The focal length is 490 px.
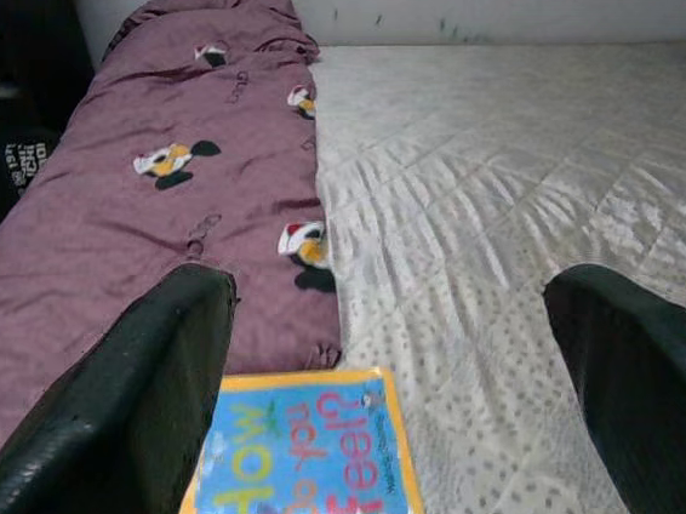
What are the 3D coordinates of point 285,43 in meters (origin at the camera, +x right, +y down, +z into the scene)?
(-0.138, -0.516, 1.184)

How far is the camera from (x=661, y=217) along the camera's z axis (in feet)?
2.33

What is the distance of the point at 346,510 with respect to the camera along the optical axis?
0.39m

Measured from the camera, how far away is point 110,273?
1.940 ft

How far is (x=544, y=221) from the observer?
2.302ft

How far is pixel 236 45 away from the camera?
3.780 ft

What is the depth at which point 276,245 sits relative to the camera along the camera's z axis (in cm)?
61.4

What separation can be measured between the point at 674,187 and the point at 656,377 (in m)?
0.87

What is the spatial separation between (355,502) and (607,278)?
14.08 inches

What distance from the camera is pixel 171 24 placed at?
116.8cm

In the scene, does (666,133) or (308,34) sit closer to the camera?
(666,133)

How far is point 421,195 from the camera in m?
0.75

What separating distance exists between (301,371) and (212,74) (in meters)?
0.81

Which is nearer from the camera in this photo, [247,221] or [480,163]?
[247,221]

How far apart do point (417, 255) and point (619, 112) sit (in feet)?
2.29

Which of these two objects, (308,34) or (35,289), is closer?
(35,289)

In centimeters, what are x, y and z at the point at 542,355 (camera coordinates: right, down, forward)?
(20.8, 10.3, 51.0)

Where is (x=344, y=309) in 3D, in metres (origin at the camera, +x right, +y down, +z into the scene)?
(0.002, 0.060, 0.563)

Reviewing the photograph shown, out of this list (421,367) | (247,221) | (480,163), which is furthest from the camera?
(480,163)

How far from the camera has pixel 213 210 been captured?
2.259 feet

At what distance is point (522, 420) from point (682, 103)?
0.99 metres

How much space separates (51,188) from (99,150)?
0.12m

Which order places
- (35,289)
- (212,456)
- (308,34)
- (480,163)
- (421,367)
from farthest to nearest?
(308,34) → (480,163) → (35,289) → (421,367) → (212,456)
